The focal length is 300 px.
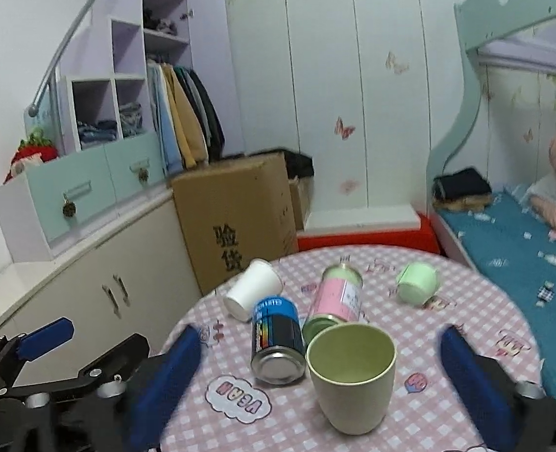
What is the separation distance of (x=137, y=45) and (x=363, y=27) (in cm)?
123.3

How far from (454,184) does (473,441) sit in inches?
60.10

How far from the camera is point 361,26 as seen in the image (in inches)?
56.75

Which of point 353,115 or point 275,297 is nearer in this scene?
point 275,297

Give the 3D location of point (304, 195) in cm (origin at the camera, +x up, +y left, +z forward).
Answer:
(17.5, -15.5, 174.9)

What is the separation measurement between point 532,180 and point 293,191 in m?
1.597

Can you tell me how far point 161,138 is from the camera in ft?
4.370

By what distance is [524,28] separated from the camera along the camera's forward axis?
2.176 feet

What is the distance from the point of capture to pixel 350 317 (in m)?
0.360

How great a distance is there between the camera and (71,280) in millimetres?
732

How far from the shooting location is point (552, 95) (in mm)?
1213

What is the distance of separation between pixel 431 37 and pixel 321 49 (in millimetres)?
666

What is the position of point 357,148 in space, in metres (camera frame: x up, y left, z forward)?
(0.466, -0.467, 1.723)

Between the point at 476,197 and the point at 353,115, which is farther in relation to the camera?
the point at 353,115

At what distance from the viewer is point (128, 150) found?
1.142 meters

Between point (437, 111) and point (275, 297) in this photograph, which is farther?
point (437, 111)

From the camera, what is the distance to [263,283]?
1.585 ft
